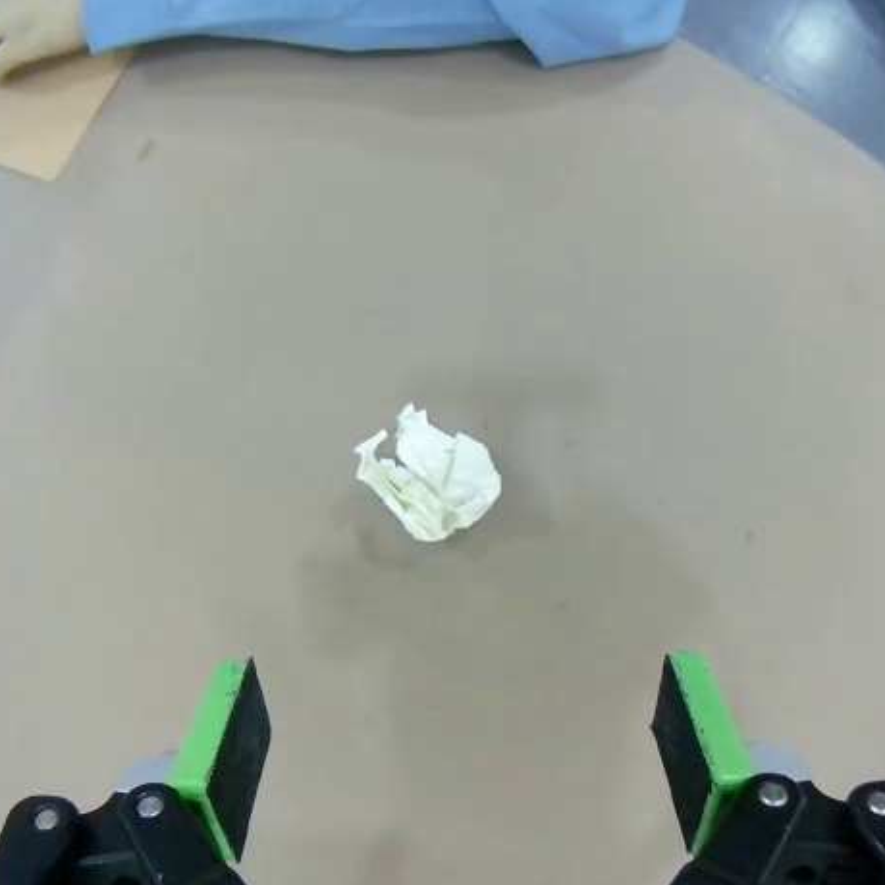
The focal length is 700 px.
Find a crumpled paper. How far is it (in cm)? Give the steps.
Location: (429, 481)
Edge pixels: (394, 433), (475, 521)
Size in pixels = sqrt((475 - 394)**2 + (521 - 433)**2) = 120 px
Real size ~ 4.9 cm
Depth = focal length * real size / size in pixels = 700 * 4.9 / 120 = 28.6 cm
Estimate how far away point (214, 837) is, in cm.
9.7
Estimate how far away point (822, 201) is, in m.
0.298
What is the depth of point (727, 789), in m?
0.094
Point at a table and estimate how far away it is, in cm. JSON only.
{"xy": [724, 382], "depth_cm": 29.8}
